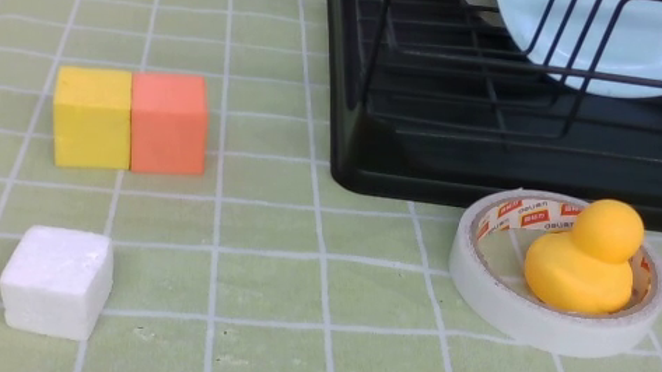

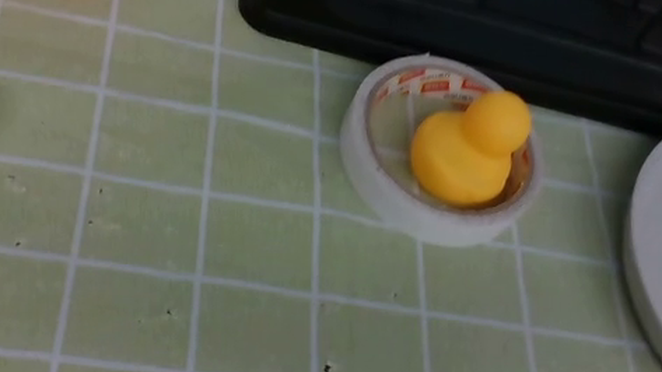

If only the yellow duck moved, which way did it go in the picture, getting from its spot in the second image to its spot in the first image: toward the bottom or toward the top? toward the bottom
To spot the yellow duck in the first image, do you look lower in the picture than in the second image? yes
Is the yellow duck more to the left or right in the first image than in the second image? right
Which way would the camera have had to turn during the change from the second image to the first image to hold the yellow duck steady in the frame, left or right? right
